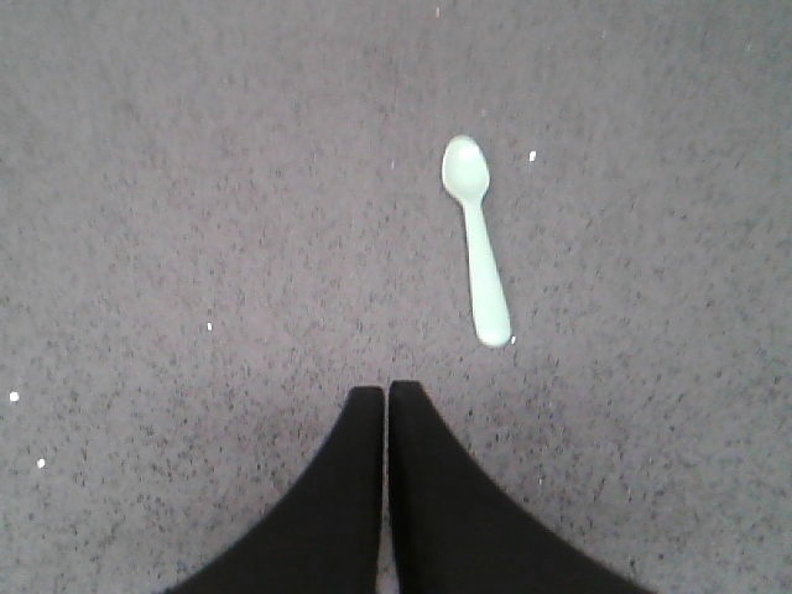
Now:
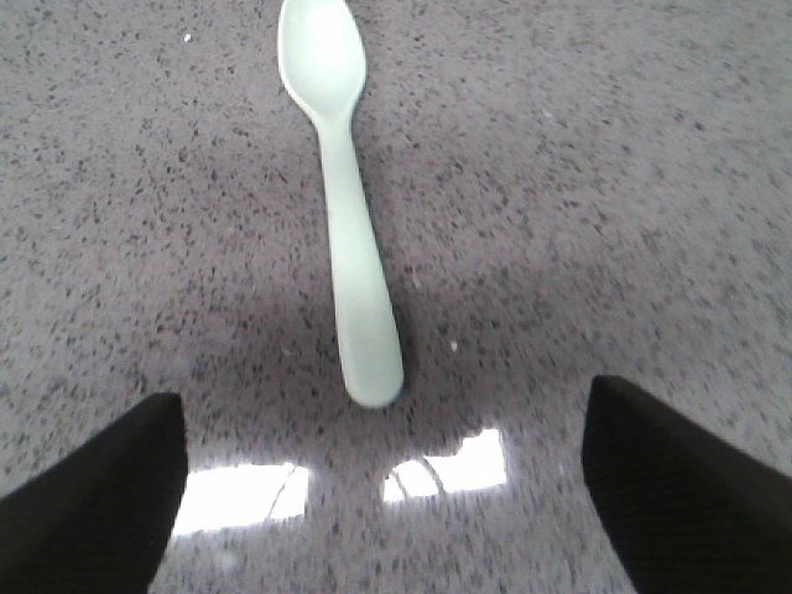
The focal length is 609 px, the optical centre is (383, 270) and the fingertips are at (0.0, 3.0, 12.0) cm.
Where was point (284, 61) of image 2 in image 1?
[445, 173]
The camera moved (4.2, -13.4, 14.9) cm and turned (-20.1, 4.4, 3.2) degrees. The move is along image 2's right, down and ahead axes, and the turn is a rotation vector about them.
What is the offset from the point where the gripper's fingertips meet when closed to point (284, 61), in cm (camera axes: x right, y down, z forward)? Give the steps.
In image 1: (445, 173)
Lens distortion: small
With the camera's turn undone = (445, 173) rotated by (20.1, -4.4, -3.2) degrees = (390, -71)
Disparity in y = -71 - 61 = -132 px
Pixels from centre = -71 - 270 = -341 px
Depth = (focal length · move down - pixels from centre · move ahead) / disparity = (609 · (-13.4) - (-341) · 14.9) / (-132) = (-8160.6 - (-5080.9)) / (-132) = -3079.7 / (-132) = 23.3 cm
Right of the camera = (x - centre x) · depth / focal length = (284 - 383) · 23.3 / 609 = -3.8 cm
Down from the camera = (y - centre y) · depth / focal length = (61 - 270) · 23.3 / 609 = -8.0 cm
Offset = (right, down, depth) - fingertips = (-3.8, -8.0, 23.3) - (0.0, 3.0, 12.0) = (-3.8, -11.0, 11.3) cm
Would closing now pinch that exact spot? no
